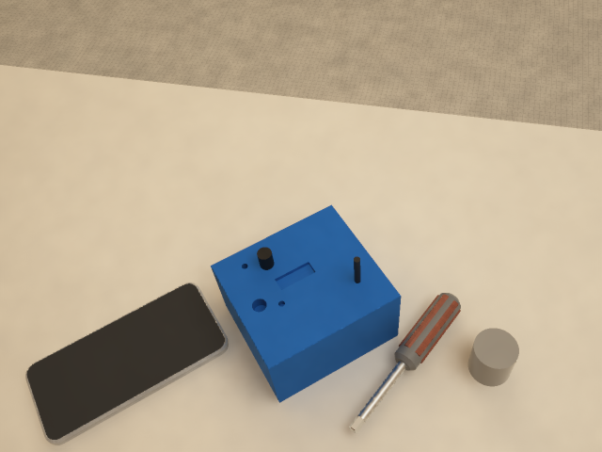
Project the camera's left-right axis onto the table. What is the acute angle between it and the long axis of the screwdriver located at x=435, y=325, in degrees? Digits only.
51
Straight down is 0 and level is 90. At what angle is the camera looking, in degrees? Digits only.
36
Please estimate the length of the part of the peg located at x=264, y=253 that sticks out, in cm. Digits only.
1.4
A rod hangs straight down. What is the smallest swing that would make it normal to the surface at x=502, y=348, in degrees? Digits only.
0
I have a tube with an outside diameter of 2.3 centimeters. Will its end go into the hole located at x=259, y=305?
No
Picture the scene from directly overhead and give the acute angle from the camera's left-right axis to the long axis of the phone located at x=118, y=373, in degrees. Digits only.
30
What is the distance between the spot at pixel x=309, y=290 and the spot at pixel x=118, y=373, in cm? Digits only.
16.4
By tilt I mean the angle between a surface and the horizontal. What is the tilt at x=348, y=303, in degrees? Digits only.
0
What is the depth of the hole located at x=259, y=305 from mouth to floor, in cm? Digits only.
0.9
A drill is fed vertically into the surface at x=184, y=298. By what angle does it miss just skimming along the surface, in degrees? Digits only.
90
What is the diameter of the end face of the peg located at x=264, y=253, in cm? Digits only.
1.1
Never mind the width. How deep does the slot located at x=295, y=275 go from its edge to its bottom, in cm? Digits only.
0.3
